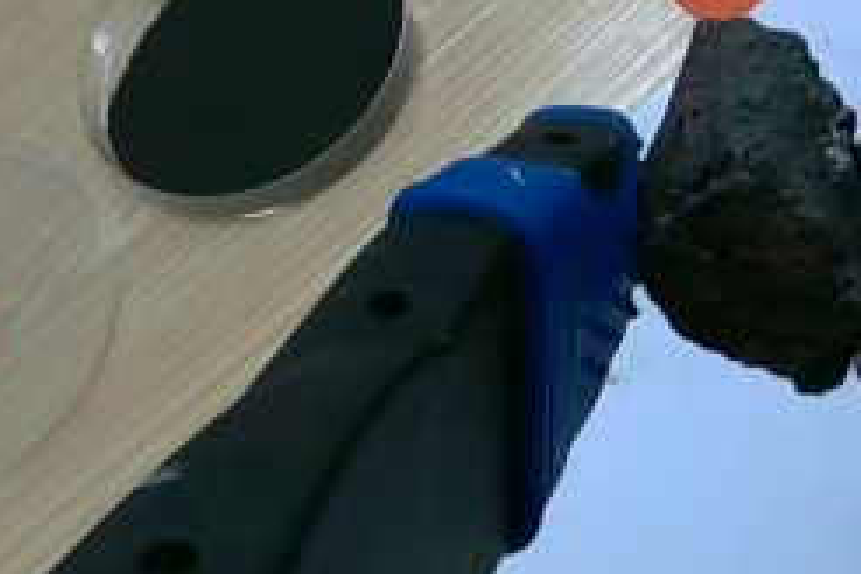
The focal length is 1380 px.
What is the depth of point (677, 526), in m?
0.283
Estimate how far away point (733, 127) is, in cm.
13.5
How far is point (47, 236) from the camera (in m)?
0.343
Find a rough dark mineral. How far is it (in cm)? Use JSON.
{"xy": [747, 169], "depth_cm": 13.1}
